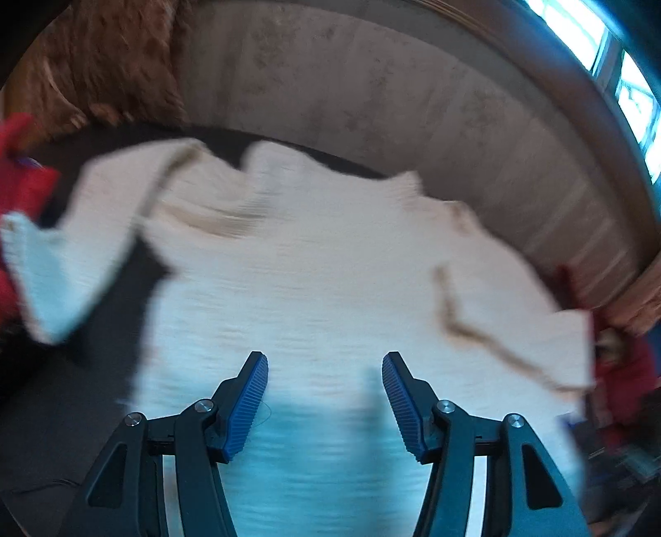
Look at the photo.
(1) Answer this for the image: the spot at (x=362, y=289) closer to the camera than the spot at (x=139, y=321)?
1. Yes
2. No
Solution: 2
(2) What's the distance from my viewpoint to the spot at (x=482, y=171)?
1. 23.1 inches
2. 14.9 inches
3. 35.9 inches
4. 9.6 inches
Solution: 2
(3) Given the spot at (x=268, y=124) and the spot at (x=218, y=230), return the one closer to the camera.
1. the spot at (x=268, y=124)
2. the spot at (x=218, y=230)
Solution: 2
